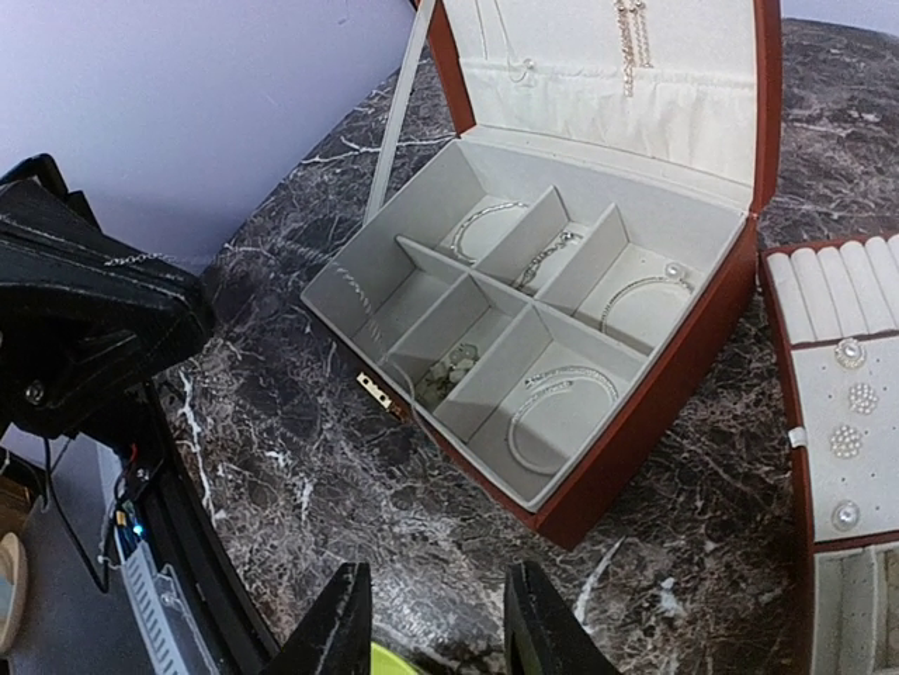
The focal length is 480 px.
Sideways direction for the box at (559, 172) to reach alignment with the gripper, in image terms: left.
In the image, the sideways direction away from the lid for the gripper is left.
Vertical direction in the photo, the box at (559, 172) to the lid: up.
